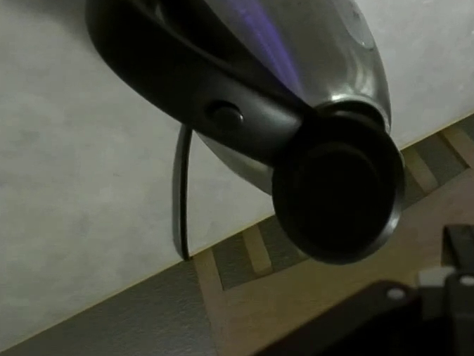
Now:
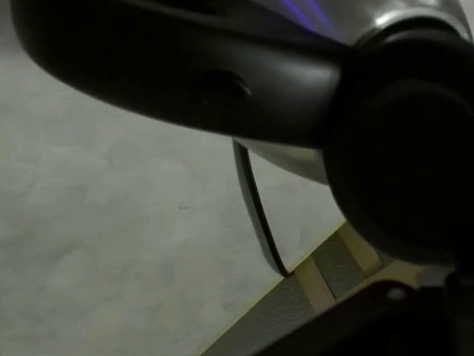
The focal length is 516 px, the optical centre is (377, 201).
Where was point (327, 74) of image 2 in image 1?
[293, 121]
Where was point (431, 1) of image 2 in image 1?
[369, 93]
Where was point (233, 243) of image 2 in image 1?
[148, 217]
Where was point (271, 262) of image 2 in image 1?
[177, 243]
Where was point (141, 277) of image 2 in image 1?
[54, 225]
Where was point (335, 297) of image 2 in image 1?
[224, 290]
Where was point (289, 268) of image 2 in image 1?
[191, 252]
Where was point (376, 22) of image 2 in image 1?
[332, 97]
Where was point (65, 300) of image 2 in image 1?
out of view
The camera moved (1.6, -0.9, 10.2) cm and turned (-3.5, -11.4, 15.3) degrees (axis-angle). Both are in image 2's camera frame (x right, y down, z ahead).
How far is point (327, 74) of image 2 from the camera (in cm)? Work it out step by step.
Match in image 1: (293, 121)
Lens distortion: small
Without the rotation = (293, 121) rotated by (3.5, 11.4, -15.3) degrees = (373, 102)
Parallax in x = 373 - 327 = 46 px
Pixels from centre = 373 - 377 = -4 px
Depth = (focal length · move right - pixels from centre · move ahead) / parallax = (516 · 1.6 - (-4) · 10.2) / 46 = (825.6 - (-40.8)) / 46 = 866.4 / 46 = 18.8 cm
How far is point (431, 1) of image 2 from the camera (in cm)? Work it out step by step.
Match in image 1: (369, 93)
Lens distortion: small
Without the rotation = (369, 93) rotated by (3.5, 11.4, -15.3) degrees = (439, 51)
Parallax in y = 51 - 1 = 50 px
Pixels from centre = 51 - 201 = -150 px
Depth = (focal length · move down - pixels from centre · move ahead) / parallax = (516 · (-0.9) - (-150) · 10.2) / 50 = (-464.4 - (-1530)) / 50 = 1065.6 / 50 = 21.3 cm
